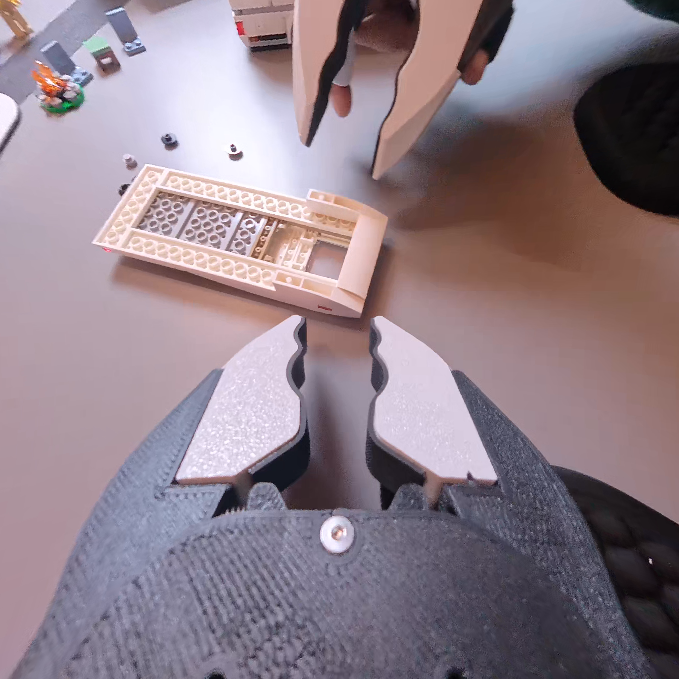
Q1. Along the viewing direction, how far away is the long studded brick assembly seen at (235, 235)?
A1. 17.4cm.

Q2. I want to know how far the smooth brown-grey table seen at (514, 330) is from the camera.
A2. 16.3cm.

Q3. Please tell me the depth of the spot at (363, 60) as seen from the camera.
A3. 24.1cm.

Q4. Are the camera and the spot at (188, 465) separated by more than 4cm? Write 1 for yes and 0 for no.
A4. 1

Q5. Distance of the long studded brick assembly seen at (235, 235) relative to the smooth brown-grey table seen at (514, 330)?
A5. 17.4cm.

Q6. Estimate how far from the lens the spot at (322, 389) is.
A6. 15.3cm.

